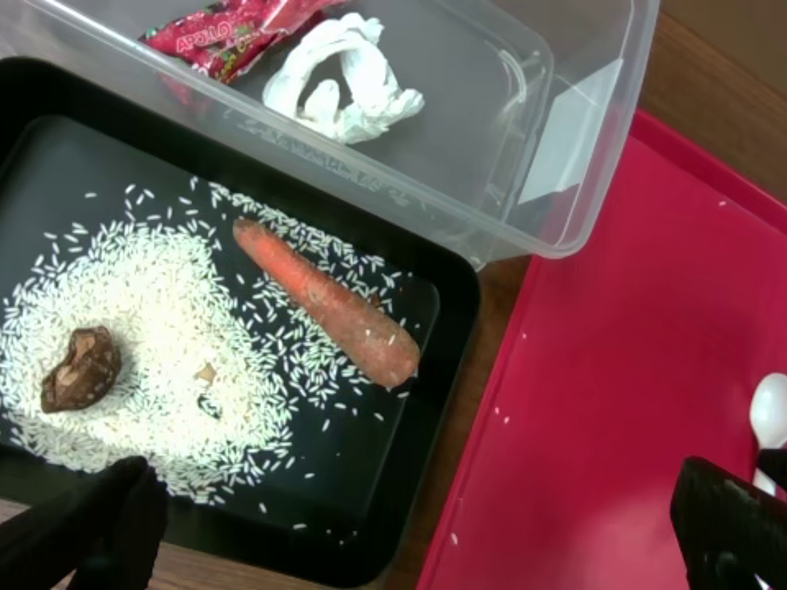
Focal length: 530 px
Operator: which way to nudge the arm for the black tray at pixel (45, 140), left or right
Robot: Left.
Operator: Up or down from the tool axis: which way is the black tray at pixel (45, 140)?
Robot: Up.
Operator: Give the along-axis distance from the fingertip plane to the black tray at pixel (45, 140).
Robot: Around 21.6 centimeters.
